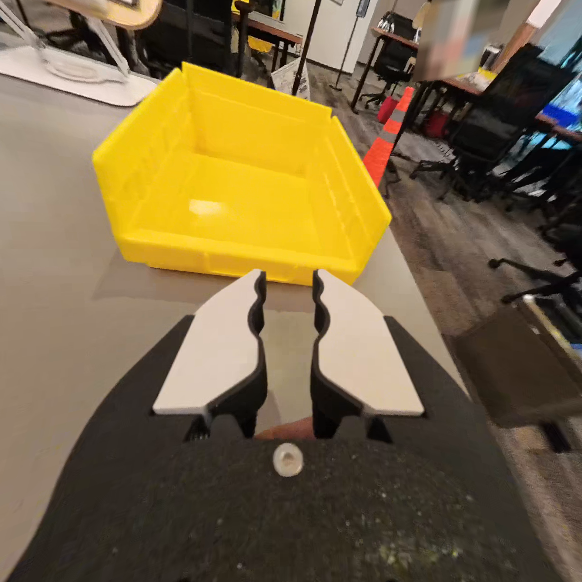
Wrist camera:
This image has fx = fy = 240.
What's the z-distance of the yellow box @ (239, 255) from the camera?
0.204 m
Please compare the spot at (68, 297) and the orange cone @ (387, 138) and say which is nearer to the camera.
the spot at (68, 297)
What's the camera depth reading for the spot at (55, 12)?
2.844 m
